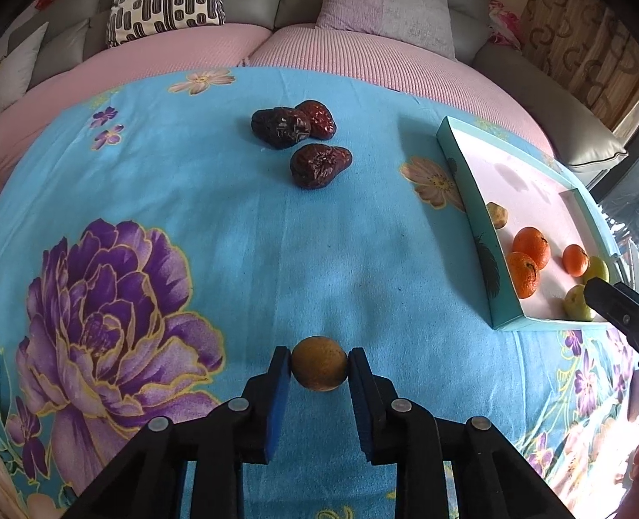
pixel column 132, row 316 vs pixel column 179, row 114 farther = pixel column 179, row 114
pixel column 452, row 245 depth estimate (cm) = 18.8
depth reading for the blue floral cloth @ column 181, row 195 (cm) = 17.3
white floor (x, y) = no white floor visible
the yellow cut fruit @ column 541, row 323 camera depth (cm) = no yellow cut fruit visible
